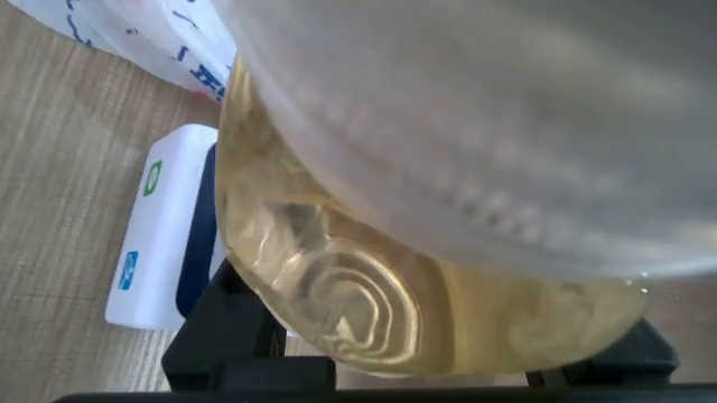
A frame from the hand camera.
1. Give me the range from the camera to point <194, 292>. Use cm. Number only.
16.7
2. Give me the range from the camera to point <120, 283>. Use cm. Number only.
18.3
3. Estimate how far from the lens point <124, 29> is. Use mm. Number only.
194
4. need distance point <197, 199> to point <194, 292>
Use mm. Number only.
44
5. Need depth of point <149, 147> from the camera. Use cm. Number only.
21.7
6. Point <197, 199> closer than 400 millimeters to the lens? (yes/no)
Yes
